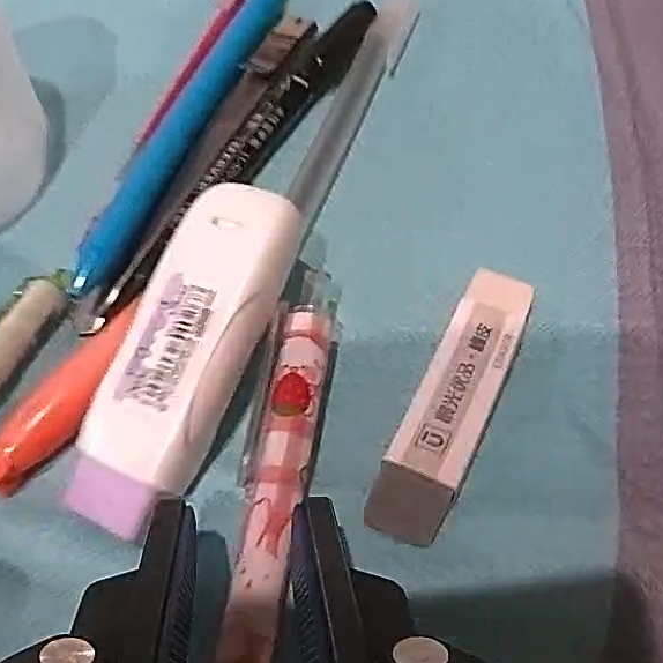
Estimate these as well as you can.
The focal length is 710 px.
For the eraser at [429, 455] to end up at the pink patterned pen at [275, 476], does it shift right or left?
left
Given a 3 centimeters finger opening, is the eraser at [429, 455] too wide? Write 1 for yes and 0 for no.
0
